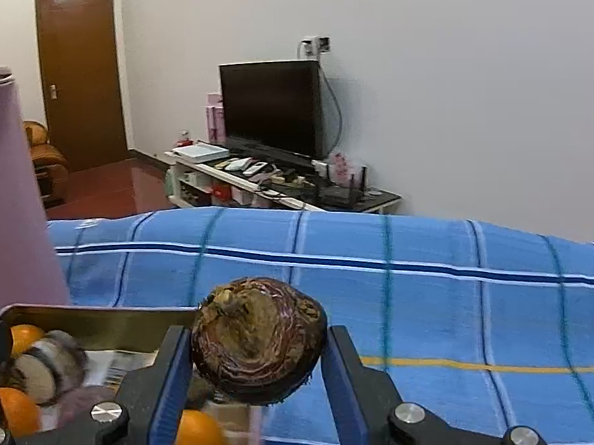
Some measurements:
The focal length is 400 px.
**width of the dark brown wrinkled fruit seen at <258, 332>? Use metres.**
0.037 m

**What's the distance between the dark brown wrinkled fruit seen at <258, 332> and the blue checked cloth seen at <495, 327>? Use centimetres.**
25.2 cm

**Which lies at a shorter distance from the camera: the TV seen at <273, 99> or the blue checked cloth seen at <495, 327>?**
the blue checked cloth

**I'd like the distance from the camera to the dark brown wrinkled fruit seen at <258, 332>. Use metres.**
0.106 m

